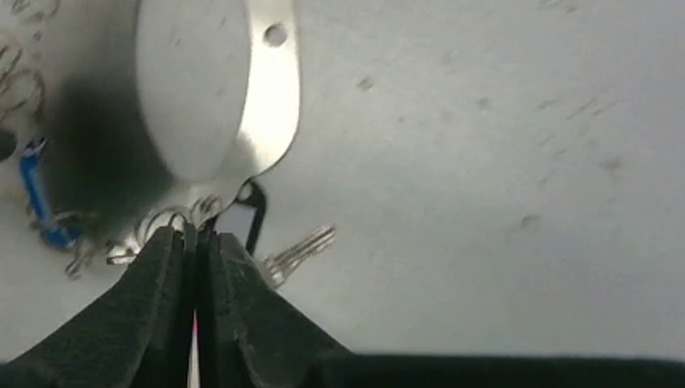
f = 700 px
Query: please estimate depth for pixel x=606, y=301
Result: around 26.2 cm
Query: please estimate depth for pixel x=577, y=316
Result: around 26.3 cm
Query: please estimate depth for pixel x=613, y=238
Result: around 26.4 cm
Query: please estimate depth for pixel x=134, y=277
Result: around 10.6 cm
Query: please estimate depth for pixel x=474, y=209
Result: around 26.9 cm
Query: please estimate depth for pixel x=579, y=236
Result: around 26.5 cm
